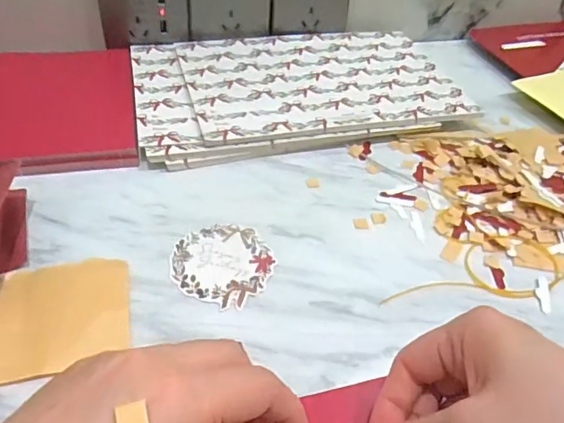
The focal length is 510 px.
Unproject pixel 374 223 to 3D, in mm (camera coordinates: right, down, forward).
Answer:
(70, 9, 386)

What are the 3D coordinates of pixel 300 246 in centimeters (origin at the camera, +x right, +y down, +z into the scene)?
(1.3, 2.4, 36.2)

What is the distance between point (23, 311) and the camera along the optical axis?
30.9 centimetres

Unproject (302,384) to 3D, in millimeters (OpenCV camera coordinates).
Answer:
(11, 97, 287)

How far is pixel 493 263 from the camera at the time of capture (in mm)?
363

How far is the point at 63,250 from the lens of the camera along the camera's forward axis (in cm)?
35.0

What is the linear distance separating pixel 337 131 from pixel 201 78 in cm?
14.1

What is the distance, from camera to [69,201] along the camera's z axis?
0.38 metres

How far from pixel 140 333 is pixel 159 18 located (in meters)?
0.35

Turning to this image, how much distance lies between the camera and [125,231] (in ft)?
1.20

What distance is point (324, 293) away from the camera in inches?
13.19

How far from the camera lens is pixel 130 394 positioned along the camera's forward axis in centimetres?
18.7

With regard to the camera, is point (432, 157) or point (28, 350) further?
point (432, 157)

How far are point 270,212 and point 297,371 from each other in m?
0.13

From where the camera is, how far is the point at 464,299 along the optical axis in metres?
0.34

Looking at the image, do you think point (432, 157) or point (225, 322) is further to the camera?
point (432, 157)

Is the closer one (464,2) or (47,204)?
(47,204)

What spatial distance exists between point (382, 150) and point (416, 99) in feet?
0.23

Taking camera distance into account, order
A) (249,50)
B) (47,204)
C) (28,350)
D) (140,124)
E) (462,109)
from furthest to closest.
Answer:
(249,50) → (462,109) → (140,124) → (47,204) → (28,350)

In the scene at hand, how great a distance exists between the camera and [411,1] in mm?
590

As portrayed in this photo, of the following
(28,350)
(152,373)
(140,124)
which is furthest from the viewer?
(140,124)

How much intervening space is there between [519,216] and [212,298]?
242mm

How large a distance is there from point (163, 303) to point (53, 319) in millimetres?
64
